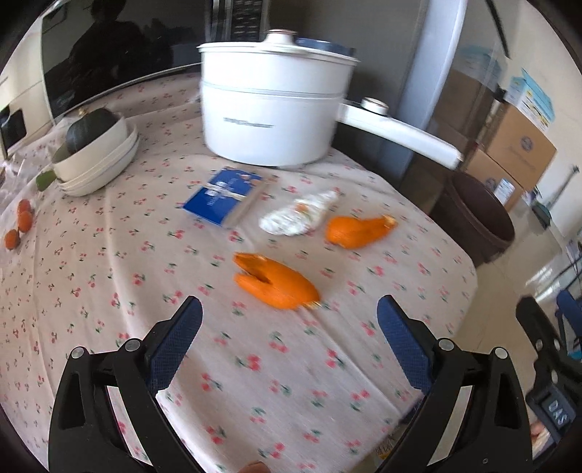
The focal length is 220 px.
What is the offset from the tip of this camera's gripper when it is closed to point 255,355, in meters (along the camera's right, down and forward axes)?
(-0.027, 0.056, 0.025)

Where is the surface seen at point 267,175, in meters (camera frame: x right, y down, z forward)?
(-0.032, -0.085, 0.299)

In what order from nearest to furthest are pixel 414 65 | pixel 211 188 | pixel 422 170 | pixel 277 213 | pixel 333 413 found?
pixel 333 413, pixel 277 213, pixel 211 188, pixel 414 65, pixel 422 170

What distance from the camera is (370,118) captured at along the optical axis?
27.8 centimetres

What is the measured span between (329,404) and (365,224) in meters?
0.176

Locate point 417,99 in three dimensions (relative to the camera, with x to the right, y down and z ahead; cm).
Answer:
(23.6, -25.7, 31.0)

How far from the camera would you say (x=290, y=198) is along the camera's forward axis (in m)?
0.279

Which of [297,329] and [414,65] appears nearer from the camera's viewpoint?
[297,329]

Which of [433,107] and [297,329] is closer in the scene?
[297,329]

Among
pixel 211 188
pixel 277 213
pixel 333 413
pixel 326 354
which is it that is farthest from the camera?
pixel 211 188

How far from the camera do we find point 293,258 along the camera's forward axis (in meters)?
0.221

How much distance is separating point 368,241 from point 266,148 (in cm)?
17.3

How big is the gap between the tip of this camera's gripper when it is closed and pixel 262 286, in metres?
0.054

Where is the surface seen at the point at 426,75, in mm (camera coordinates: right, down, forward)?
(243, -291, 266)

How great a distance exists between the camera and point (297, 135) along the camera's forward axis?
272mm

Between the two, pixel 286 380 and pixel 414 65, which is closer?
pixel 286 380

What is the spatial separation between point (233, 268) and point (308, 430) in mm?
155

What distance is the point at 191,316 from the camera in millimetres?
94

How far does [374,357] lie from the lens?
0.162m

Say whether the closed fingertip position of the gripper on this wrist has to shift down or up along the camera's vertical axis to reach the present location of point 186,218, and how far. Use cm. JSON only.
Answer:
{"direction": "up", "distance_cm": 5.7}

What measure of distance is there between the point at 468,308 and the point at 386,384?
0.151 meters

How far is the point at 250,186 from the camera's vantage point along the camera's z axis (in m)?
0.258

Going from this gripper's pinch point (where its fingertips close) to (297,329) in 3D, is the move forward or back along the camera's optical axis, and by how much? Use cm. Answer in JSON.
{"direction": "forward", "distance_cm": 4.3}

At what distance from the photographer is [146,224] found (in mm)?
221

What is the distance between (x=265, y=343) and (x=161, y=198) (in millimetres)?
217

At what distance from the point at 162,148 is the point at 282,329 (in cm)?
35.0

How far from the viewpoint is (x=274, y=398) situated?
0.440ft
